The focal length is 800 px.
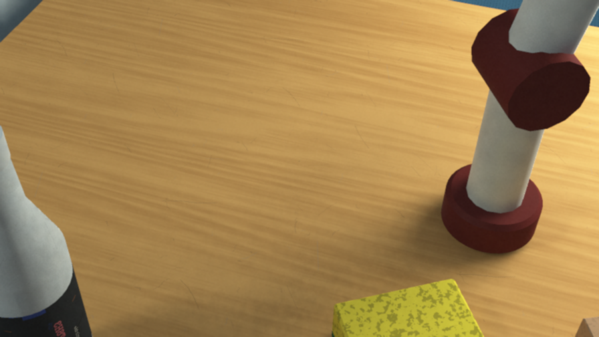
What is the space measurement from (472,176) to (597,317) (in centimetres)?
14.6

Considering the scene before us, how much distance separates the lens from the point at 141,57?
0.846m

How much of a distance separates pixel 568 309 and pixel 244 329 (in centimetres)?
25.2

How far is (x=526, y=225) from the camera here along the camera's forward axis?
64.2 cm

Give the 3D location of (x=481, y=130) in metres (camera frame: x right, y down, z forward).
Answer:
(0.141, -0.029, 0.616)

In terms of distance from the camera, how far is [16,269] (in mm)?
449

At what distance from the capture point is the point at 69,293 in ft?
1.607

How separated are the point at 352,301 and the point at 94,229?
0.236 meters

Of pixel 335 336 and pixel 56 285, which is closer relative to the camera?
pixel 56 285

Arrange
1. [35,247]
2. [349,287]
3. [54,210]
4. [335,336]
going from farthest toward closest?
[54,210], [349,287], [335,336], [35,247]

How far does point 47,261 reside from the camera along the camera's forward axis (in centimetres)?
46.1

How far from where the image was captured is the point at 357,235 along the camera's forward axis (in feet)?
2.206

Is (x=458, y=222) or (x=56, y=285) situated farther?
(x=458, y=222)

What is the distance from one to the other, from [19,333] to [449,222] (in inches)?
13.82

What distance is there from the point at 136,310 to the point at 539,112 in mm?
333

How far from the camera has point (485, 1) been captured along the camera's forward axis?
2.674 meters

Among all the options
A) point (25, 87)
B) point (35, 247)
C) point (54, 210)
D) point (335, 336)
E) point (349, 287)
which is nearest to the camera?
point (35, 247)

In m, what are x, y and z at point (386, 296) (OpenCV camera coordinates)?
(0.063, 0.093, 0.580)

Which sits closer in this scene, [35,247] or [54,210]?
[35,247]

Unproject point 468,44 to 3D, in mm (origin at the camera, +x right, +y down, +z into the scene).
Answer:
(185, -136, 874)

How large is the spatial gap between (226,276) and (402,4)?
1.439 ft

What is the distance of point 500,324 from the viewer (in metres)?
0.611

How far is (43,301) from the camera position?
47.0cm
